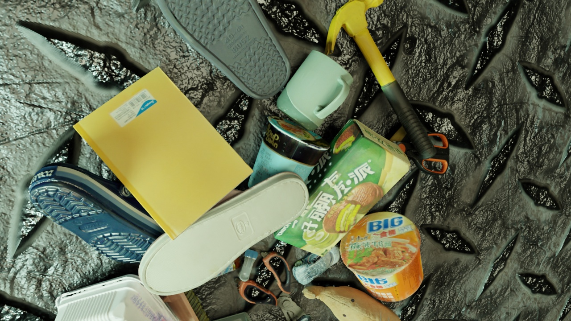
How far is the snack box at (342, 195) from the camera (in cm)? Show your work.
Opposite edges: (383, 136), (305, 250)
True size ≈ 23.5 cm
Apparent size = √((383 − 305)² + (250 − 136)²) = 138 px
Focal length ≈ 410 px
Distance = focal length × true size / apparent size = 410 × 23.5 / 138 = 69.8 cm
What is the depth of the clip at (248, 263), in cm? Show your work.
Opposite edges: (252, 250), (242, 281)
True size ≈ 5.9 cm
Apparent size = √((252 − 242)² + (281 − 250)²) = 33 px
Distance = focal length × true size / apparent size = 410 × 5.9 / 33 = 73.3 cm
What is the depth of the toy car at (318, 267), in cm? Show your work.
Opposite edges: (295, 278), (338, 247)
True size ≈ 10.4 cm
Apparent size = √((338 − 295)² + (278 − 247)²) = 53 px
Distance = focal length × true size / apparent size = 410 × 10.4 / 53 = 80.5 cm
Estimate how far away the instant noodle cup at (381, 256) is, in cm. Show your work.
Opposite edges: (381, 211), (381, 300)
True size ≈ 17.1 cm
Apparent size = 300 − 211 = 89 px
Distance = focal length × true size / apparent size = 410 × 17.1 / 89 = 78.8 cm
